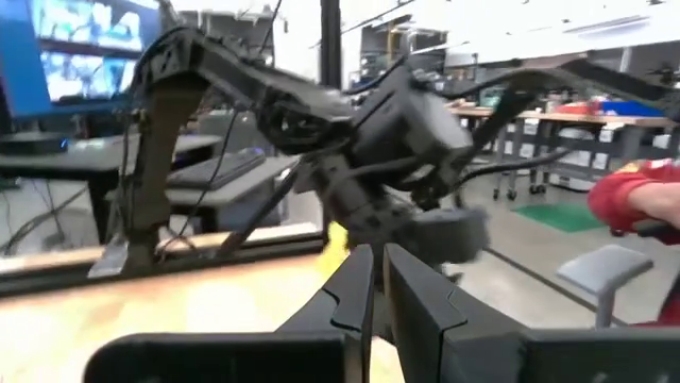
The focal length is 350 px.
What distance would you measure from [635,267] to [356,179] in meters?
0.844

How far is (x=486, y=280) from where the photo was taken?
2293mm

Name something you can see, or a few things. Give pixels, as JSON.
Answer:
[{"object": "red sleeve", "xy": [612, 200]}]

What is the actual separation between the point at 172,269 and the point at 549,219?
3687 millimetres

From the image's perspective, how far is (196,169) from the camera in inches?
41.95

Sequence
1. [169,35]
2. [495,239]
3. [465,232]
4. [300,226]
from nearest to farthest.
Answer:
[465,232]
[169,35]
[300,226]
[495,239]

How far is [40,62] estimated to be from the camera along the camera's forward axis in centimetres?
94.6

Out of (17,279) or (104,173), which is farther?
(104,173)

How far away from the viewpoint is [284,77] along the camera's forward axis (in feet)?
1.142

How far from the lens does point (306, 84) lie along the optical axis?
1.107 feet

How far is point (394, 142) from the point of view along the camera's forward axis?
0.808 feet

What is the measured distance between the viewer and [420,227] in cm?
24.9

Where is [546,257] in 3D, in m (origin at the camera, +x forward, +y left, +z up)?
(2.624, -1.565, -0.483)

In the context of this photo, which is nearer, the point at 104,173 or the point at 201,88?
the point at 201,88

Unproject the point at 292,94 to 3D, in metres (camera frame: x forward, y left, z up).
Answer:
(0.292, 0.043, 0.086)

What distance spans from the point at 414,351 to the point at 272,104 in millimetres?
260

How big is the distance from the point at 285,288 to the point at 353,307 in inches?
21.92

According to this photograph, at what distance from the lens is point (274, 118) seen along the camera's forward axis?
295 mm
